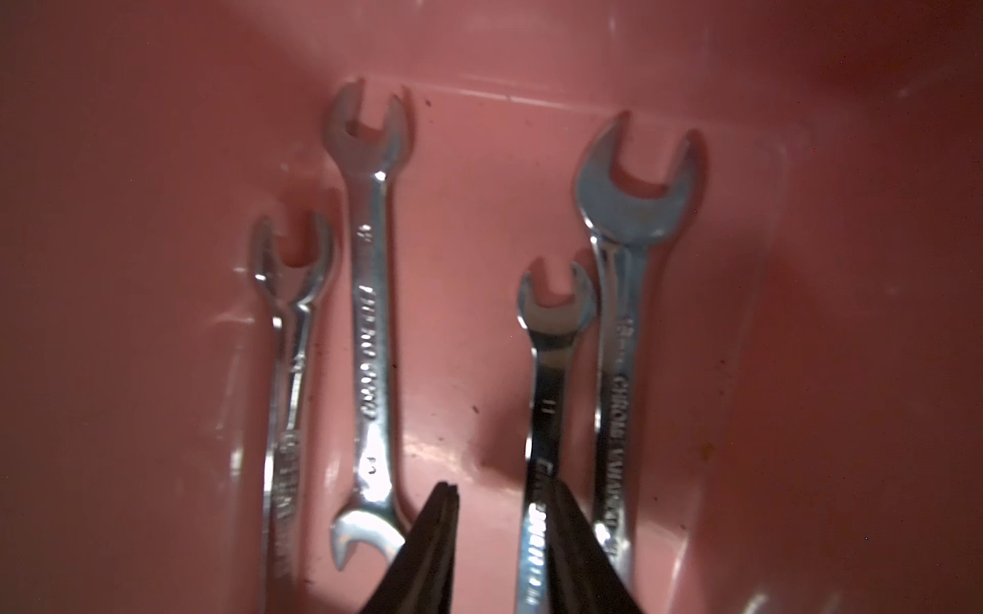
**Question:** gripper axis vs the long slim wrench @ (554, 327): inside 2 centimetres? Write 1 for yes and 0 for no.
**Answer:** 0

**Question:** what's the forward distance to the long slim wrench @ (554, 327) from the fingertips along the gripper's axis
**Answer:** I'd say 2.8 centimetres.

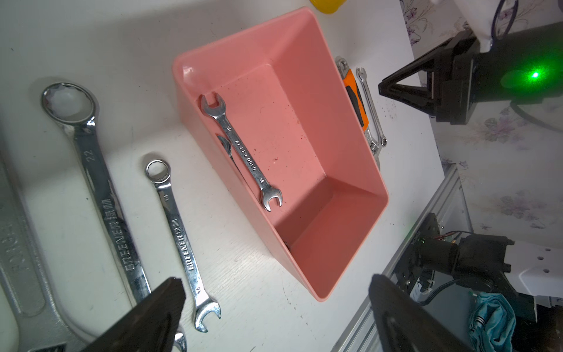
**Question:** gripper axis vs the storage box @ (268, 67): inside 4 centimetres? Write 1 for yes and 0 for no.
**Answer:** 0

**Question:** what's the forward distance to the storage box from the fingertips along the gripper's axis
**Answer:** I'd say 23.3 centimetres.

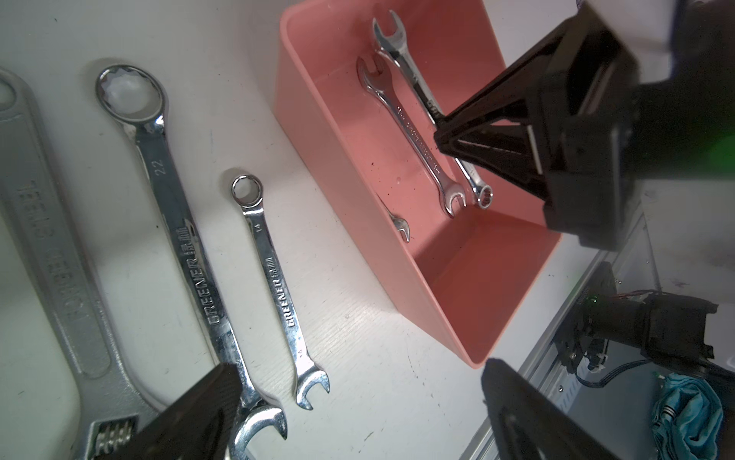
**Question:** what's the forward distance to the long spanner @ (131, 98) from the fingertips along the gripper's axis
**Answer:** I'd say 10.8 centimetres.

